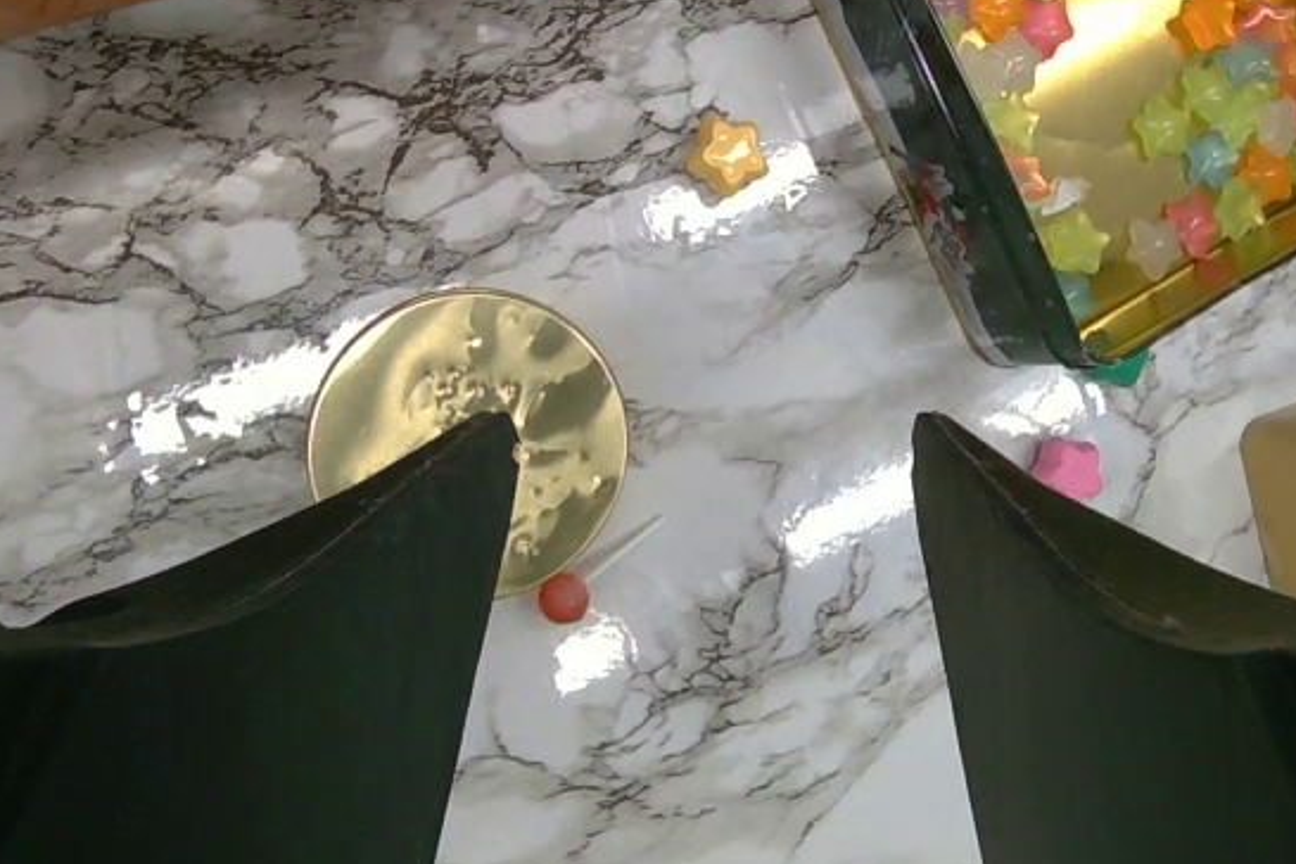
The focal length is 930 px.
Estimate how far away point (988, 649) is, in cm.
10.2
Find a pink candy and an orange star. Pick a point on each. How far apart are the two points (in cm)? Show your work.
Pink candy: at (1066, 464), depth ~ 29.3 cm
Orange star: at (725, 160), depth ~ 26.5 cm
Offset in the image plane ~ 14.1 cm
Depth offset = 29.3 - 26.5 = 2.8 cm
Distance = sqrt(offset in the image plane**2 + depth offset**2) = sqrt(14.1**2 + 2.8**2) = 14.4 cm
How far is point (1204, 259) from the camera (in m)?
0.315
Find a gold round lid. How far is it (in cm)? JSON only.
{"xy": [456, 354], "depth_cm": 24.6}
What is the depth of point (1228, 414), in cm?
32.9
